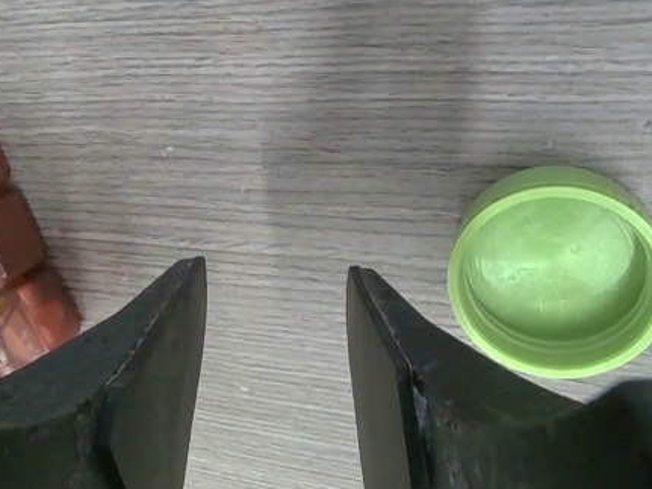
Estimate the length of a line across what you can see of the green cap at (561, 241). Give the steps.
True size ≈ 5.0 cm
Endpoints: (561, 167), (561, 377)
Size in the image = 377 - 167 = 210 px
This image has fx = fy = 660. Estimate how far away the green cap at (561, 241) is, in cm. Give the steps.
Depth = focal length × true size / size in the image = 660 × 5.0 / 210 = 15.7 cm
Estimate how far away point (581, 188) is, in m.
0.14
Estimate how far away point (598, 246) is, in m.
0.16
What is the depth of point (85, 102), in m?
0.20
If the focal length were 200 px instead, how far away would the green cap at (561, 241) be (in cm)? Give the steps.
Depth = focal length × true size / size in the image = 200 × 5.0 / 210 = 4.8 cm
